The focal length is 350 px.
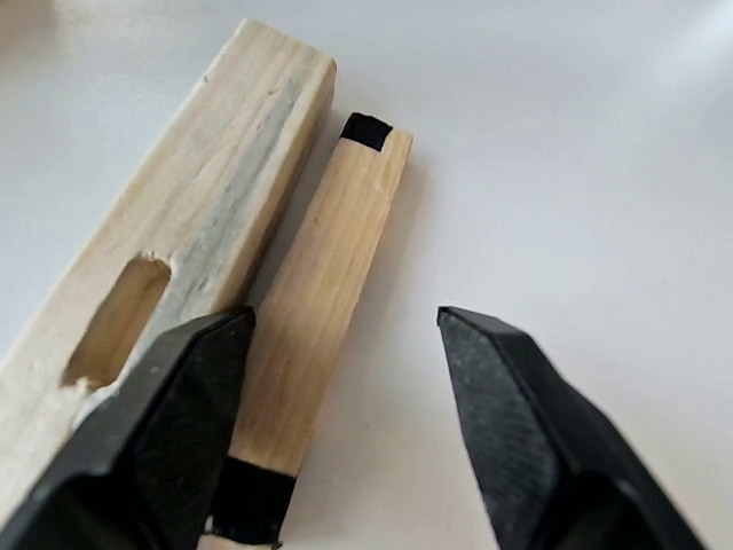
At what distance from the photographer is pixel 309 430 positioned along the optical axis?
0.093 meters

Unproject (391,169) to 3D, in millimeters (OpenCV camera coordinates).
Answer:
(12, -47, 128)

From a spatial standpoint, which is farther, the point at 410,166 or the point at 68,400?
the point at 410,166

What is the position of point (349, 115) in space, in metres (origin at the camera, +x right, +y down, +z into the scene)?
(-0.003, -0.077, 0.148)

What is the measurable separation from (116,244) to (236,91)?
6.4 centimetres

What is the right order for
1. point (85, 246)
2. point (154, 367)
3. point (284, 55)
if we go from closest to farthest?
point (154, 367) → point (85, 246) → point (284, 55)

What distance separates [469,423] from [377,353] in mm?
37

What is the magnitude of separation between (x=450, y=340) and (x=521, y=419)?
3.3 centimetres

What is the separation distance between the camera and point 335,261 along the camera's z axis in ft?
0.365

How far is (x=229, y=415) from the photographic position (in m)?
0.085

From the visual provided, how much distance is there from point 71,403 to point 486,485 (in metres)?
0.091

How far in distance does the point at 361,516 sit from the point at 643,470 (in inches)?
2.59

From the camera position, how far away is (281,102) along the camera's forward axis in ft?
0.387

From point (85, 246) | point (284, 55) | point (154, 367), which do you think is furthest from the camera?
point (284, 55)

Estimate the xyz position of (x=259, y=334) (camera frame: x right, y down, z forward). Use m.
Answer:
(-0.028, 0.011, 0.099)

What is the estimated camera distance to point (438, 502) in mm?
96

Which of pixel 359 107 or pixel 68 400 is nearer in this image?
pixel 68 400

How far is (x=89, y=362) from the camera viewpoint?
8.3cm

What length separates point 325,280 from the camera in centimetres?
10.9

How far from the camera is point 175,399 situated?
61 millimetres

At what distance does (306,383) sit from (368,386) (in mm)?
20

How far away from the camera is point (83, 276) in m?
0.087

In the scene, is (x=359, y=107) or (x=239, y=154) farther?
(x=359, y=107)
